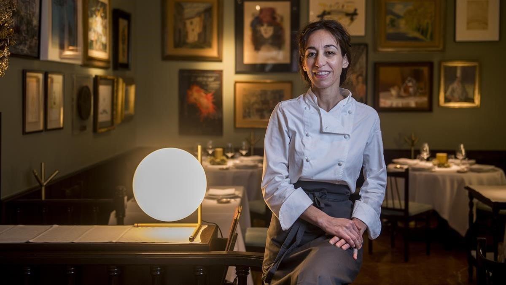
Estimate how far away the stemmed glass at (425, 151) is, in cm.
723.4
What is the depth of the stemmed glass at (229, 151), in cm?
738.3
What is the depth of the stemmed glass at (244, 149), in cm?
740.6
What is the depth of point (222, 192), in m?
4.97
